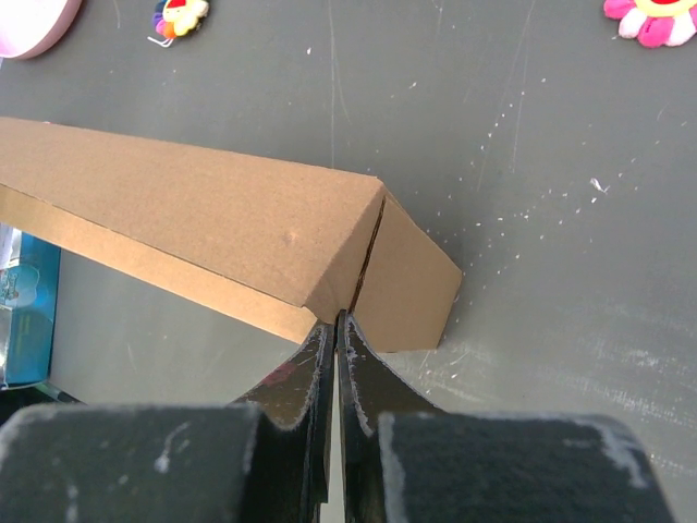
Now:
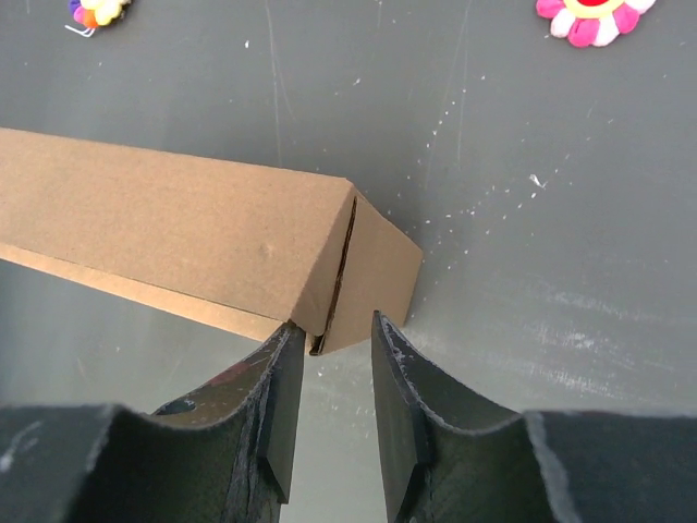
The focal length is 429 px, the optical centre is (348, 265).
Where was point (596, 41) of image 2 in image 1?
[669, 41]
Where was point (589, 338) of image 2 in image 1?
[653, 356]
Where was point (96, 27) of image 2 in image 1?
[174, 38]
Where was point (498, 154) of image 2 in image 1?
[556, 157]
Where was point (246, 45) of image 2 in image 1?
[308, 51]
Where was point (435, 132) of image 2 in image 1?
[490, 134]
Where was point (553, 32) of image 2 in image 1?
[622, 32]
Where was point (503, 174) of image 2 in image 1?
[561, 178]
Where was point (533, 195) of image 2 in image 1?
[593, 200]
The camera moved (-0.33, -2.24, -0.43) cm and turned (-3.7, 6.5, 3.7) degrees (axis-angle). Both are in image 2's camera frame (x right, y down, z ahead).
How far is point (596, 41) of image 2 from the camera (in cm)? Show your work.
Match in image 1: (669, 41)
Lens distortion: small
Without the rotation = (669, 41) rotated by (3.7, -6.5, -3.7) degrees = (594, 4)
Shift in y = 4 - 41 = -37 px
Pixels from centre = 4 - 265 = -261 px
Depth = (focal length · move down - pixels from centre · move ahead) / shift = (429 · (-2.24) - (-261) · (-0.43)) / (-37) = (-960.96 - 112.23) / (-37) = -1073.19 / (-37) = 29.0 cm
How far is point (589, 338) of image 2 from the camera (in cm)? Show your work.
Match in image 1: (653, 356)
Lens distortion: small
Without the rotation = (653, 356) rotated by (3.7, -6.5, -3.7) degrees = (586, 305)
Shift in y = 305 - 338 = -33 px
Pixels from centre = 305 - 265 = 40 px
Depth = (focal length · move down - pixels from centre · move ahead) / shift = (429 · (-2.24) - 40 · (-0.43)) / (-33) = (-960.96 - (-17.2)) / (-33) = -943.76 / (-33) = 28.6 cm
